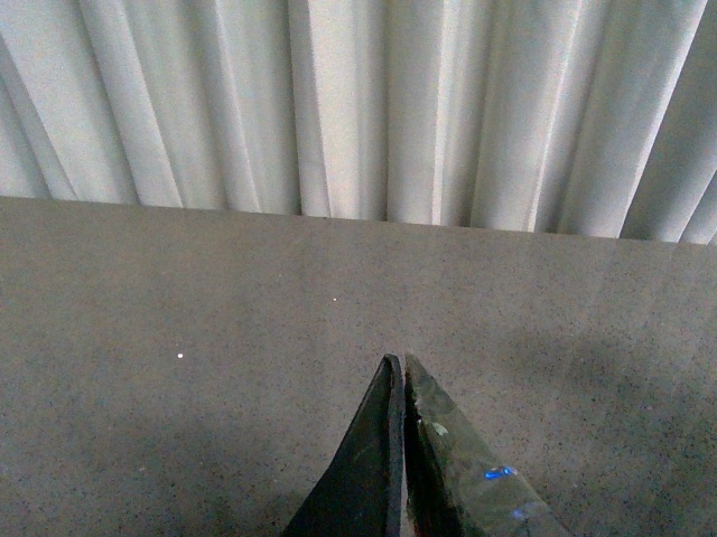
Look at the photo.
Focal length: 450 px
Question: If I'm looking through this camera, how far away is the white curtain at pixel (359, 101)?
Answer: Around 59 cm.

Question: I need to know which is nearer the camera, point (348, 139) or point (225, 313).
Answer: Point (225, 313).

Question: Using depth, how far is the white curtain at pixel (359, 101) from point (225, 313)?
Answer: Around 32 cm.

Question: How far apart are point (388, 264) and point (584, 342) in real space, point to point?
Answer: Around 24 cm.

Question: Which one's nearer, point (597, 290) or point (584, 342)?
Answer: Point (584, 342).

Question: Point (76, 301) is how far from the camera?
Answer: Around 51 cm.

Question: Is point (156, 396) nearer to the point the photo was taken from than point (388, 264)?
Answer: Yep.

